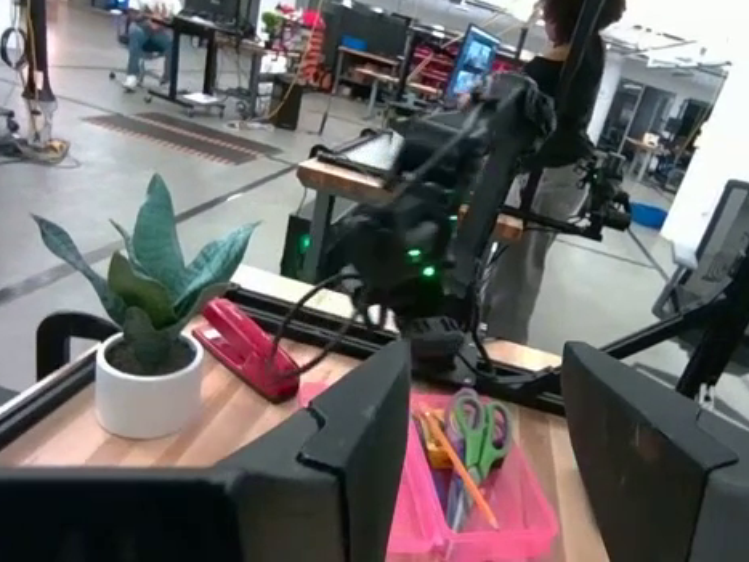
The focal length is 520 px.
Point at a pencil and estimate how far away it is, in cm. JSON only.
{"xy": [429, 418], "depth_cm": 65.6}
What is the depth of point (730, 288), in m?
0.662
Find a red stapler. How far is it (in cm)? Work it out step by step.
Location: (236, 339)
Opposite edges: (233, 370), (265, 332)
Span in the image = sqrt((265 - 233)**2 + (370 - 332)**2) = 50 px
Real span ~ 6.2 cm
Depth = focal length * real span / span in the image = 520 * 6.2 / 50 = 64.5 cm
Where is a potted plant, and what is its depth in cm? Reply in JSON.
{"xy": [153, 289], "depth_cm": 46.7}
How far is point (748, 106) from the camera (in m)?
4.415
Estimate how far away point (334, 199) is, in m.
1.988
